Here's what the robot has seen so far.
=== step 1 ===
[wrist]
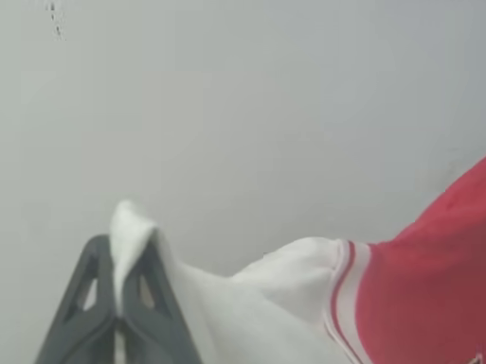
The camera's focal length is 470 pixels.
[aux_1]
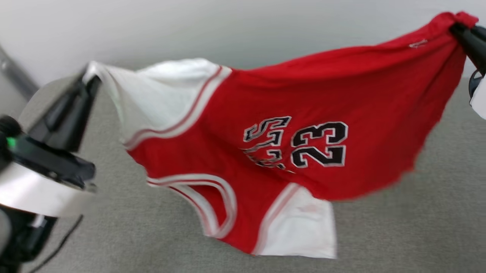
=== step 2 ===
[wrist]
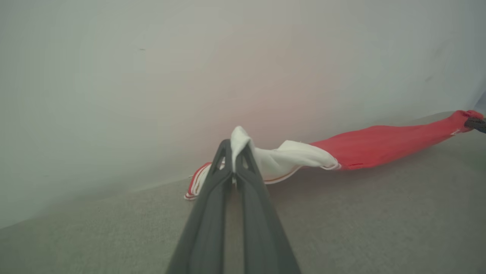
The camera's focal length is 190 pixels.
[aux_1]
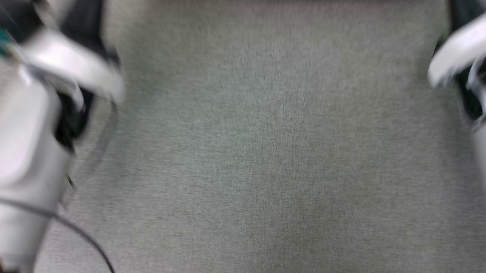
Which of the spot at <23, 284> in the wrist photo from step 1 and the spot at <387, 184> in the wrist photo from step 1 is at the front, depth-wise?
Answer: the spot at <23, 284> in the wrist photo from step 1
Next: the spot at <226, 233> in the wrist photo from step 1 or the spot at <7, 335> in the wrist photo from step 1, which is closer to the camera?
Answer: the spot at <7, 335> in the wrist photo from step 1
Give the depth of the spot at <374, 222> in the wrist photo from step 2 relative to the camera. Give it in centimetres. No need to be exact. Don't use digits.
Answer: twenty-one centimetres
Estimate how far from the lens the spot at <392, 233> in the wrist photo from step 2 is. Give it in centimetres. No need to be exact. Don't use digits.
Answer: twenty centimetres
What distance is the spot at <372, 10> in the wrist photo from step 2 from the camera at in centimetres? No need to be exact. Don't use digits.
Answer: thirty-nine centimetres
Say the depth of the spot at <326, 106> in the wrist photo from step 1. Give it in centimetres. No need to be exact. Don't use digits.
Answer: seventy-six centimetres
